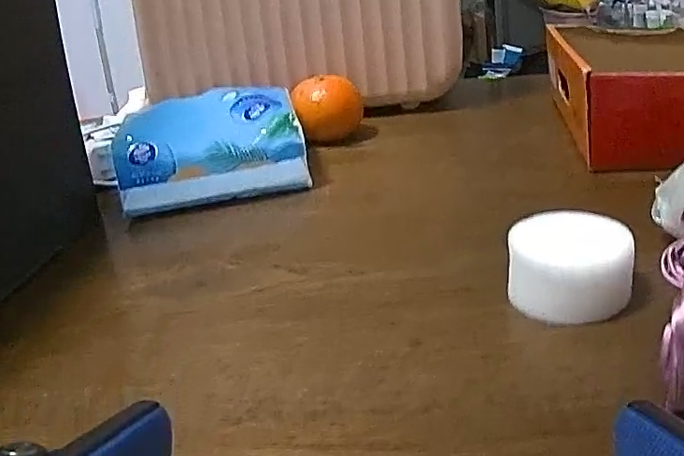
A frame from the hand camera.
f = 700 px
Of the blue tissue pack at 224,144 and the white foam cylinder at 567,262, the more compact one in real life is the white foam cylinder.
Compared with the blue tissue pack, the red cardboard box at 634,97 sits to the right in the photo.
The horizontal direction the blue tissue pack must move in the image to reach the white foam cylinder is right.
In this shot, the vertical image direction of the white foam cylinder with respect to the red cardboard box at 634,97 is down.
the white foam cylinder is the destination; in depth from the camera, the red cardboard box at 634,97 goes closer
